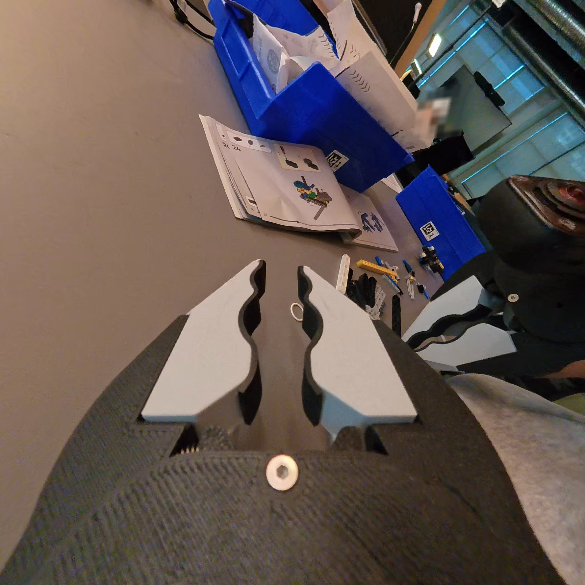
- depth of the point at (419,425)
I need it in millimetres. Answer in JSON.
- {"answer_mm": 63}
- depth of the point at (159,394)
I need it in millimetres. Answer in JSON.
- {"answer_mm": 68}
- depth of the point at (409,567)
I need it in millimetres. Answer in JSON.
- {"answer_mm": 40}
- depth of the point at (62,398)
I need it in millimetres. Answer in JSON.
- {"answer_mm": 102}
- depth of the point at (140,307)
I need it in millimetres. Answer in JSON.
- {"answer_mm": 138}
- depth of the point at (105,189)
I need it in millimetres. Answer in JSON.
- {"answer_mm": 156}
